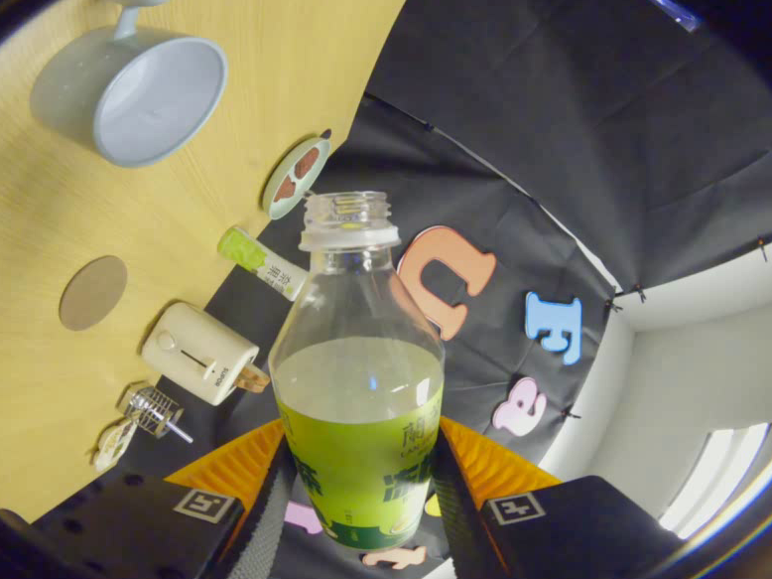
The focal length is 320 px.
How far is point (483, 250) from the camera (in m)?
0.953
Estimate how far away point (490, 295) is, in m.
0.955
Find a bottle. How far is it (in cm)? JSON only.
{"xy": [357, 350], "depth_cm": 10.0}
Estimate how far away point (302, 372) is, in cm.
10.1
